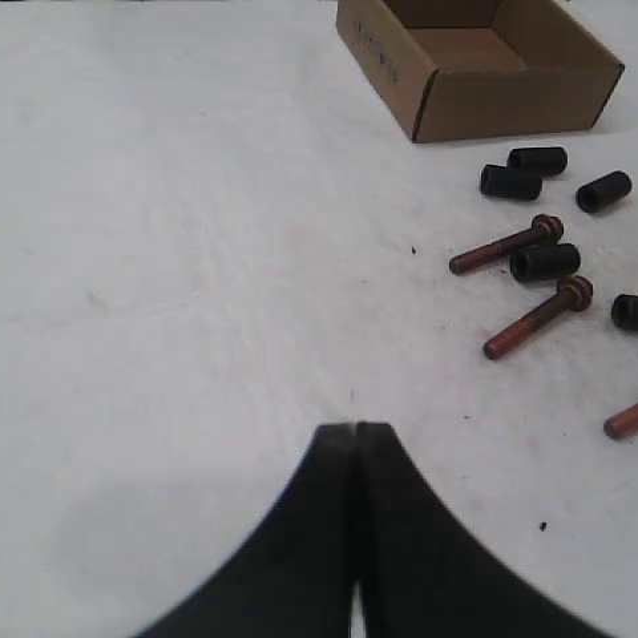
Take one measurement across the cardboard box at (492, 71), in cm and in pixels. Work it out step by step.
Actual size ≈ 17.1 cm
Edges: (364, 71), (622, 71)
Size in the image = 622 - 364 = 258 px
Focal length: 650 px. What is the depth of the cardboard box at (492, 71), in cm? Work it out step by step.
Distance from the camera = focal length × actual size / size in the image = 650 × 17.1 / 258 = 43.1 cm
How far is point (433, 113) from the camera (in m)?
0.407
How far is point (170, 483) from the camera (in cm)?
23.9
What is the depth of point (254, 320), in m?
0.297
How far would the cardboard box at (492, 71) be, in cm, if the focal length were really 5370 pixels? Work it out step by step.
Distance from the camera = focal length × actual size / size in the image = 5370 × 17.1 / 258 = 355.9 cm
